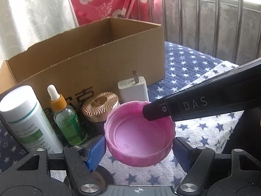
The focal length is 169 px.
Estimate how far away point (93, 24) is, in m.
0.394
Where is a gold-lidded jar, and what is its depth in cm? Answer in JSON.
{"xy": [99, 107], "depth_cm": 22.1}
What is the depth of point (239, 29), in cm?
82.2
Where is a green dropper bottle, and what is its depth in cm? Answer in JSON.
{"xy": [67, 118], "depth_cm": 20.6}
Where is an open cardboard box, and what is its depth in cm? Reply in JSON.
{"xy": [85, 59], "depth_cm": 21.9}
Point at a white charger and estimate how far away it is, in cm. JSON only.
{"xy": [133, 89], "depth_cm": 24.7}
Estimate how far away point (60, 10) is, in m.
0.948
